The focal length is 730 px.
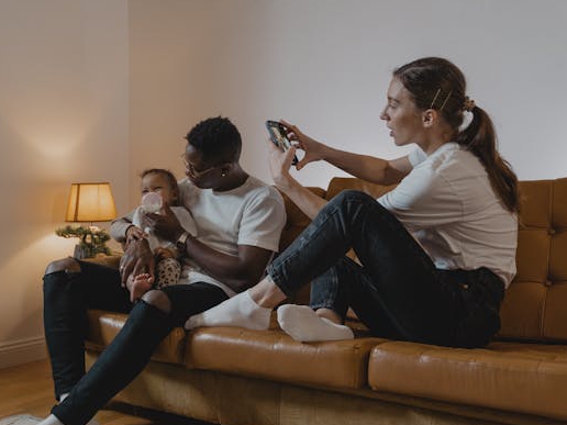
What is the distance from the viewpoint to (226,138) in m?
2.49

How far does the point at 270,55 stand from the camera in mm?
3598

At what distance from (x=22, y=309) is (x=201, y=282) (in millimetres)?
1354

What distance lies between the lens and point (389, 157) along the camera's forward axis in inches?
127

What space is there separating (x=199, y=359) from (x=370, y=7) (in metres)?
1.88

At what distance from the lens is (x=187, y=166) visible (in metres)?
2.56

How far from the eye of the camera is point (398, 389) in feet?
5.92

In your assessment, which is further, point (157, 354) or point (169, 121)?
point (169, 121)

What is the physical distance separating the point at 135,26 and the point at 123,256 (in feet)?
6.28

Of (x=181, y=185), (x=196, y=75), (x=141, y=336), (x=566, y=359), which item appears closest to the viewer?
(x=566, y=359)

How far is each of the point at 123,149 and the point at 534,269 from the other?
2324mm

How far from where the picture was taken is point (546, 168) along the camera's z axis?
113 inches

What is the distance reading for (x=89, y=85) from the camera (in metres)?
3.65

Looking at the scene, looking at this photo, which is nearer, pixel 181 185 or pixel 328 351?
pixel 328 351

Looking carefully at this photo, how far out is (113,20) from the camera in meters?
3.78

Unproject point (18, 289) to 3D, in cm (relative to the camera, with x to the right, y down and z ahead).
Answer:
(-122, 35, 329)

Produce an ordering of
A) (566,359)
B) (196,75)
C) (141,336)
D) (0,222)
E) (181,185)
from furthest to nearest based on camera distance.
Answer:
(196,75)
(0,222)
(181,185)
(141,336)
(566,359)

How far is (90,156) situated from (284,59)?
109 centimetres

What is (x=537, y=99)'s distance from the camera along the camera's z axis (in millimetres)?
2895

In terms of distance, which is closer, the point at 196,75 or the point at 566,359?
the point at 566,359

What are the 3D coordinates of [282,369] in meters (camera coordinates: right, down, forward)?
(0.00, 0.43, 1.97)

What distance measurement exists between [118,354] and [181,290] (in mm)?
293

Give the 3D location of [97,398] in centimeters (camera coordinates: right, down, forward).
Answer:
(-52, 51, 198)
